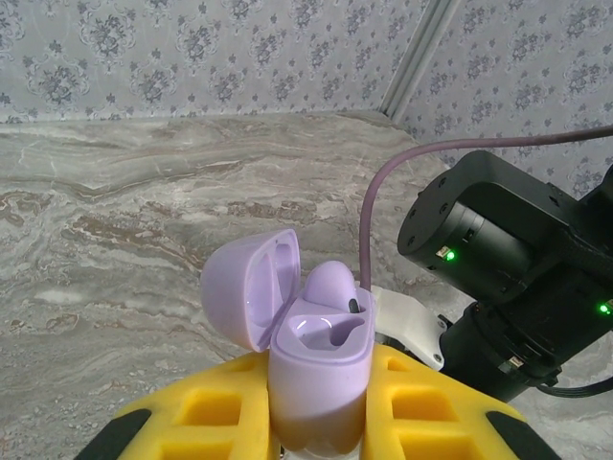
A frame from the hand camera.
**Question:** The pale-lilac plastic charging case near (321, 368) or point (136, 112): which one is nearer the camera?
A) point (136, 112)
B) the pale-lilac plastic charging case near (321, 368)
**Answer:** B

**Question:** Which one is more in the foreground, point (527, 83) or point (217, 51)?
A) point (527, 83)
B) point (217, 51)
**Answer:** B

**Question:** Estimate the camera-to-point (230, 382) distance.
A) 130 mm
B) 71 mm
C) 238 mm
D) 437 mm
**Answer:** B

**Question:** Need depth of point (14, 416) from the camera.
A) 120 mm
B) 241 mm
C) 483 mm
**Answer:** B

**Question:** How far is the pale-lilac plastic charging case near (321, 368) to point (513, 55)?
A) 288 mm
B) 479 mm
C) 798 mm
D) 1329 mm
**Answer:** C

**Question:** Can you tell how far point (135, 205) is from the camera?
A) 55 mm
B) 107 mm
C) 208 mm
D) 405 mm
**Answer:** D

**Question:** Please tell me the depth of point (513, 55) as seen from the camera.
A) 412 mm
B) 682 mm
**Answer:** B

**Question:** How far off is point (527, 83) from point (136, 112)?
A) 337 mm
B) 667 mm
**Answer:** B

